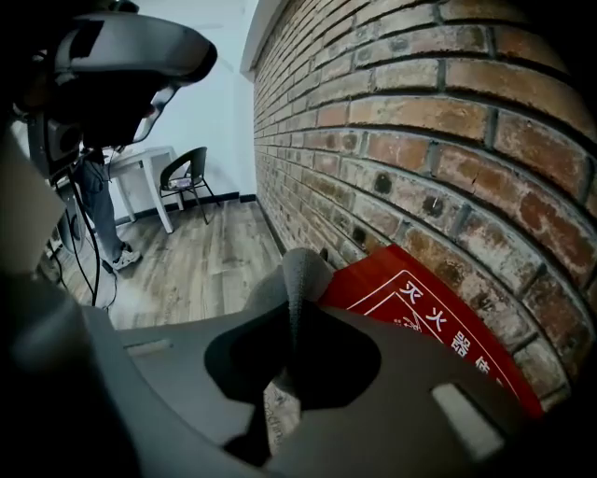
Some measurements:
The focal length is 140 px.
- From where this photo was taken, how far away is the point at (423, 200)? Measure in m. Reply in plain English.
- The point at (423, 200) sits about 0.151 m away.
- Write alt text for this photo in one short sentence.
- Wide-angle view from a gripper beside a brick wall, with a red sign bearing white Chinese characters and a room with a chair and white table behind.
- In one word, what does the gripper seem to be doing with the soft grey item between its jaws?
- Grasping
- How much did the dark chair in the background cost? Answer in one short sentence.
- The photo doesn't show what the chair cost, so I can't tell.
